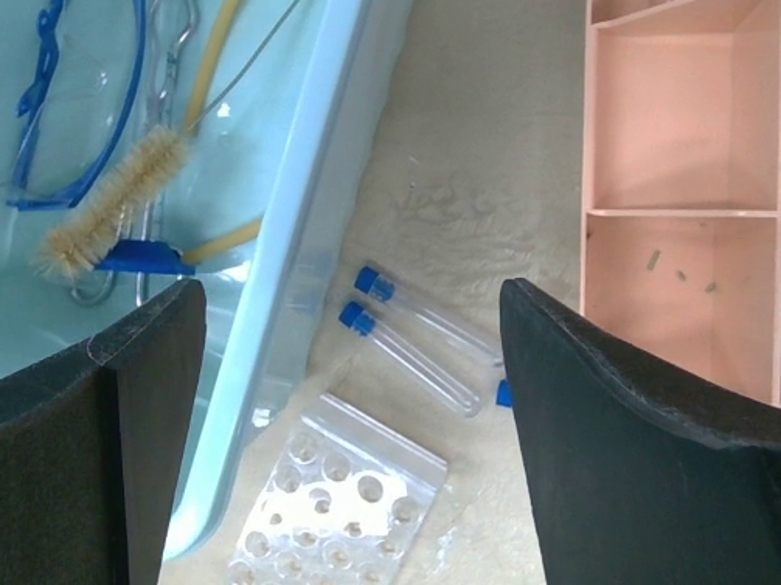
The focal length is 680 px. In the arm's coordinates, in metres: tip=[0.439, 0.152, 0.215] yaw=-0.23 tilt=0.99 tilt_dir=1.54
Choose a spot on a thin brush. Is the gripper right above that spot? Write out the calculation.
Thin brush: pixel (83, 236)
Going straight down, the gripper lands at: (470, 276)
Error right in the picture ≈ -0.180 m
Error up in the picture ≈ 0.020 m
Picture right, in the arm's axes = (cos(yaw), sin(yaw)) = (cos(-0.23), sin(-0.23)) = (0.974, -0.228)
Picture up, in the arm's axes = (-sin(yaw), cos(yaw)) = (0.228, 0.974)
Move = error right × picture right + error up × picture up = -0.180 × (0.974, -0.228) + 0.020 × (0.228, 0.974) = (-0.171, 0.061) m
Target = tip + move = (0.439, 0.152) + (-0.171, 0.061) = (0.268, 0.213) m
Distance to move = √((-0.171)² + 0.061²) = 0.182 m
Lined up (within 0.02 m)? 0.182 ≥ 0.02, so no
